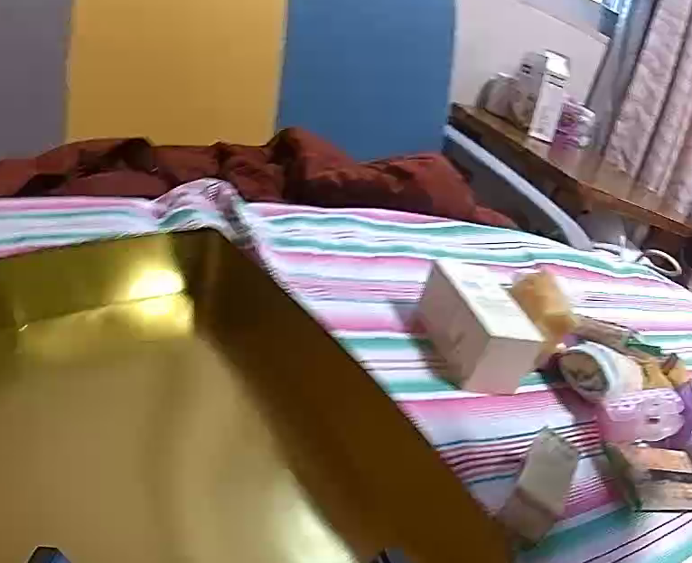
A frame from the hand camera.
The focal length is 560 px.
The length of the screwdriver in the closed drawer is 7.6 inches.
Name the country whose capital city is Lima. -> Lima is the capital city of Peru.
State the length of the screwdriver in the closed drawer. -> The screwdriver in the closed drawer is 7.6 inches long.
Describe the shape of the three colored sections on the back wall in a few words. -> Tall vertical panels
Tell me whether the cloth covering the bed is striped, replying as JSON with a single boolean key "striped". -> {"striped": true}
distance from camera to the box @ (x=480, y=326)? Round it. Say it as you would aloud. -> thirty-seven centimetres
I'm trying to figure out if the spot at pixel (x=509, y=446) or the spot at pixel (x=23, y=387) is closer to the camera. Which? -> the spot at pixel (x=23, y=387)
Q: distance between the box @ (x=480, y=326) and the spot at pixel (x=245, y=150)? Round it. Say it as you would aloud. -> sixty-five centimetres
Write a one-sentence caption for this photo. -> A shiny gold tray sits on a striped cloth beside a scattering of small boxes and other items.
